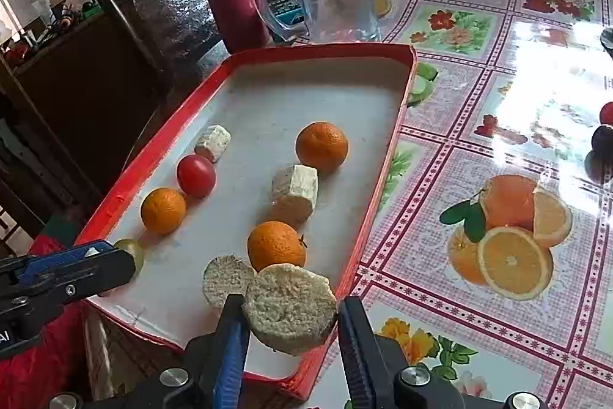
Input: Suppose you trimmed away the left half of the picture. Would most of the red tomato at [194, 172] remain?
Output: No
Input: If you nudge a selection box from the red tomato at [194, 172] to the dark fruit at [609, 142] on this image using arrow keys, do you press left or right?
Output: Right
